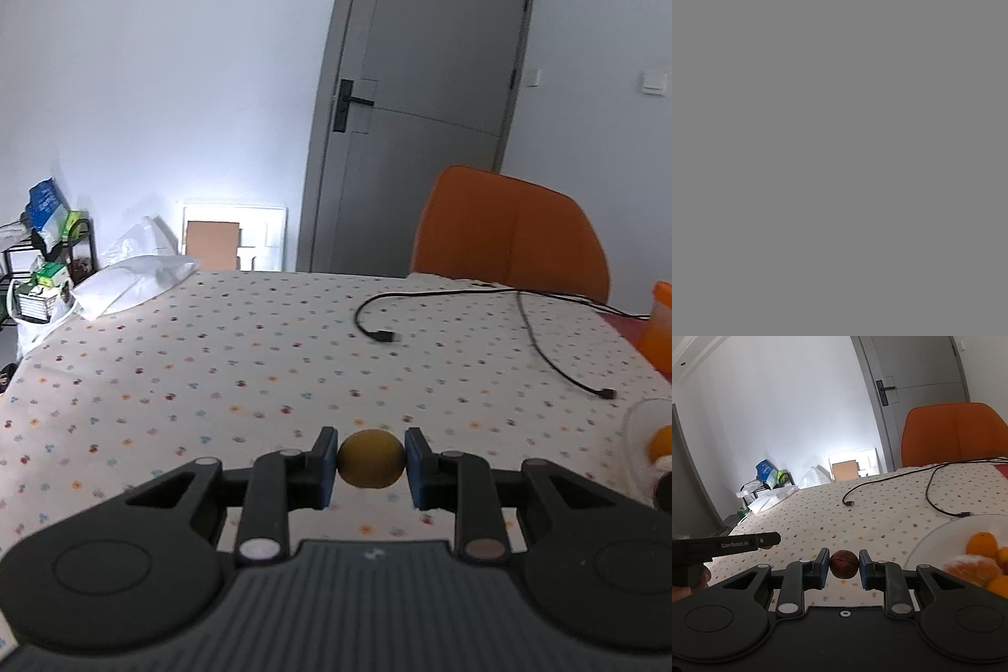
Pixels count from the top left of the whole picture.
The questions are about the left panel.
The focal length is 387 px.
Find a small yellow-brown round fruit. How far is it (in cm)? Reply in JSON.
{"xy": [371, 459], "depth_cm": 13.1}
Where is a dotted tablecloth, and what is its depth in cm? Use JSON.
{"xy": [254, 362], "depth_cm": 31.5}
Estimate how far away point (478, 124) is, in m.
1.517
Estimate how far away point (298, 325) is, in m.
0.378
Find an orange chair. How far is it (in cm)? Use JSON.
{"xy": [507, 243], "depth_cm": 76.5}
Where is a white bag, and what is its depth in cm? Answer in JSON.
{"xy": [130, 284], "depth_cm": 33.9}
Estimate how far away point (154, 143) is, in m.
1.272
